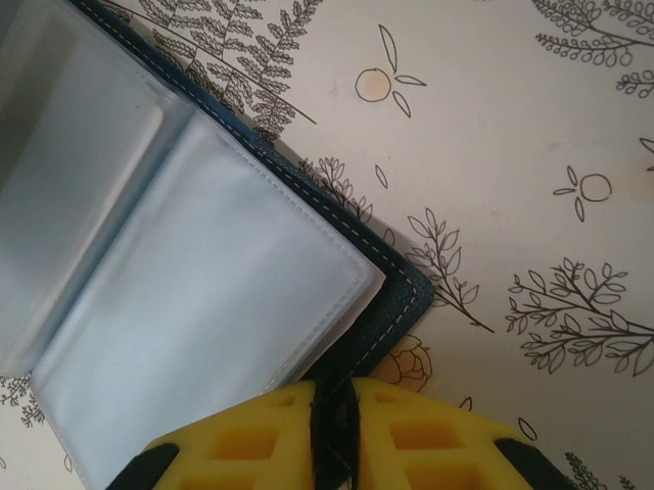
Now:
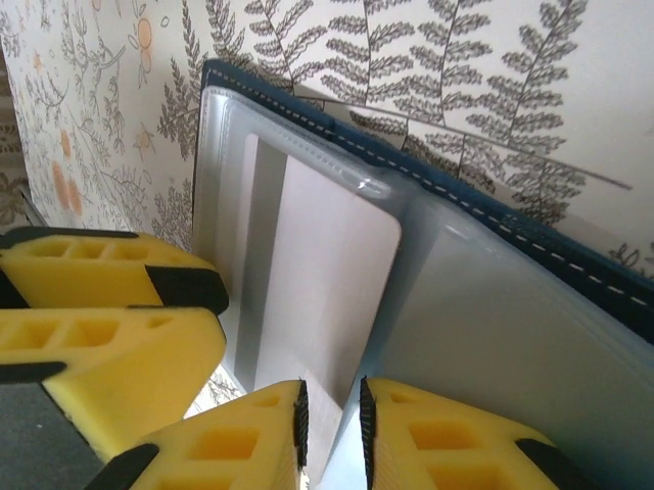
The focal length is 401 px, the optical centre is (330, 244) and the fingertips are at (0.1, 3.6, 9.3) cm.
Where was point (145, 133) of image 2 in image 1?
out of view
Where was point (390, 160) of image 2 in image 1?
[182, 84]
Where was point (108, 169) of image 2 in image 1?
out of view
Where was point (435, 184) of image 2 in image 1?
[212, 109]
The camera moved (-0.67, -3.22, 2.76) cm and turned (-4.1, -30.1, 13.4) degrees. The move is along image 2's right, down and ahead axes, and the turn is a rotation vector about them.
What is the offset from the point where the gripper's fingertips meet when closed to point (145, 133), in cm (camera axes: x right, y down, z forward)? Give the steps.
Same point in image 1: out of view, so can't triangulate
Depth by eye: about 17.8 cm
Right of the camera = (x - centre x) * depth / focal length = (145 - 330) * 17.8 / 401 = -8.2 cm
Down from the camera = (y - centre y) * depth / focal length = (133 - 244) * 17.8 / 401 = -4.9 cm
From the fingertips = (right, down, depth) - fingertips = (-8.2, -4.9, 17.8) - (0.1, 3.6, 9.3) = (-8.3, -8.5, 8.5) cm
Between the fingers? no
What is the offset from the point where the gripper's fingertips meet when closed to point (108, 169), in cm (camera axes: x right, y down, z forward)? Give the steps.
Same point in image 1: out of view, so can't triangulate
Depth by eye: about 22.7 cm
Right of the camera = (x - centre x) * depth / focal length = (108 - 330) * 22.7 / 401 = -12.6 cm
Down from the camera = (y - centre y) * depth / focal length = (169 - 244) * 22.7 / 401 = -4.2 cm
From the fingertips = (right, down, depth) - fingertips = (-12.6, -4.2, 22.7) - (0.1, 3.6, 9.3) = (-12.7, -7.8, 13.4) cm
Between the fingers? no
